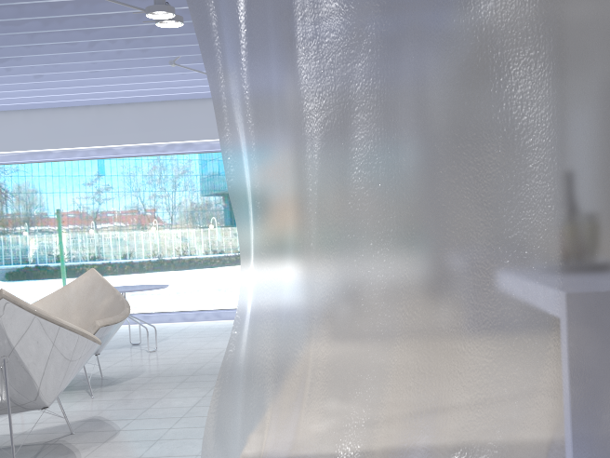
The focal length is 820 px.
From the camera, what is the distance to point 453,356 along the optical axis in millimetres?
1789

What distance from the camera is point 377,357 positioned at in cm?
176

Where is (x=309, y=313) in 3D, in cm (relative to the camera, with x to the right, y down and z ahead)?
(1, 19, 181)

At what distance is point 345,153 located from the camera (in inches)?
70.7

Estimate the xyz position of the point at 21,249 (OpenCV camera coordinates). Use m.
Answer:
(-3.78, 0.27, 11.17)

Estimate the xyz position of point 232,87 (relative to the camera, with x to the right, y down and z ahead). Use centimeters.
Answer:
(-16, -31, 184)

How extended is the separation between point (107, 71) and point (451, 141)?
6.51 metres

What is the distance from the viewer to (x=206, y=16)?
1865 millimetres

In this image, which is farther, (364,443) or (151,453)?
(151,453)

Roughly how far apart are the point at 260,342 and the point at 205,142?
768cm

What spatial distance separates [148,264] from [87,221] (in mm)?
994

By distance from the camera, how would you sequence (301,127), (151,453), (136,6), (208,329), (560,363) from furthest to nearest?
(208,329), (136,6), (151,453), (301,127), (560,363)

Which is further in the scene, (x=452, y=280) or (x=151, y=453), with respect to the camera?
(x=151, y=453)

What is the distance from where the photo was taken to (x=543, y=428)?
172 cm

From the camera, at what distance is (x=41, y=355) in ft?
11.4

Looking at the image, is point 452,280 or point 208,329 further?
point 208,329

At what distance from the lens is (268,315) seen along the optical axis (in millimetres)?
1771

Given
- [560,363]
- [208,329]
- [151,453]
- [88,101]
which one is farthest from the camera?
[88,101]

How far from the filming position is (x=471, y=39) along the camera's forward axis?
5.82 feet

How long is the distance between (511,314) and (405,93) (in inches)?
20.7

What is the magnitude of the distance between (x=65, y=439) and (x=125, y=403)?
817 mm

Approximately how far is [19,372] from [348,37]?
233 centimetres

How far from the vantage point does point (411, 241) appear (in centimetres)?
176
